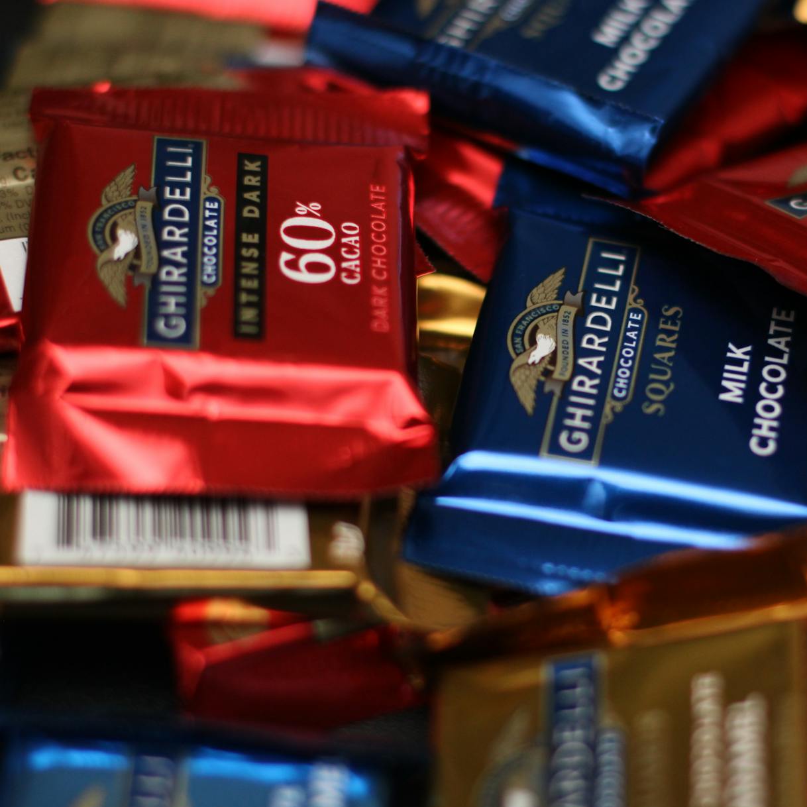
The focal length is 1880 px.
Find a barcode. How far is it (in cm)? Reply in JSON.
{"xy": [162, 533], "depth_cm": 23.3}
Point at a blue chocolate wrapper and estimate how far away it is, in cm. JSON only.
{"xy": [627, 401], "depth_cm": 25.4}
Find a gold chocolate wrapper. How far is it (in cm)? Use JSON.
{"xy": [643, 696], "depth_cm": 22.7}
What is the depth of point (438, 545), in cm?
24.6
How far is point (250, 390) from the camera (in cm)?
24.0
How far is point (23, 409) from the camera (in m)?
0.236
